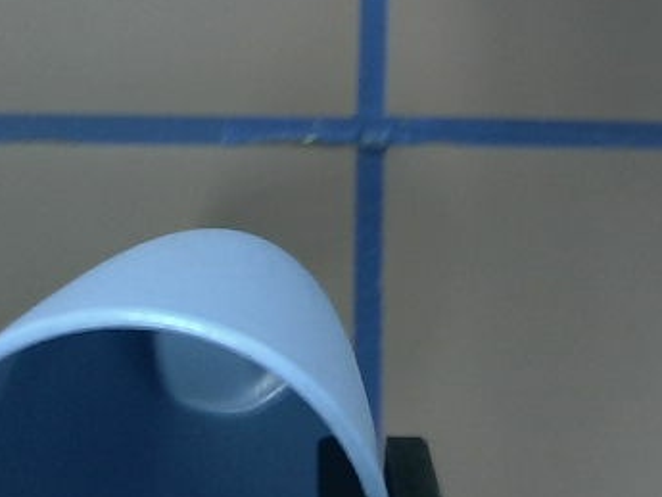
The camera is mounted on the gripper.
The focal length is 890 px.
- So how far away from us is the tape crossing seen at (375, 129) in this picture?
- Roughly 30.5 cm.
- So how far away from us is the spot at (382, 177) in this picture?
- Roughly 30.6 cm.
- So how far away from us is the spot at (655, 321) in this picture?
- Roughly 32.3 cm.
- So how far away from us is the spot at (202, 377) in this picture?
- Roughly 25.3 cm.
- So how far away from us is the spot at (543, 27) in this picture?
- Roughly 31.5 cm.
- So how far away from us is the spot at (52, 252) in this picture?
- Roughly 28.8 cm.
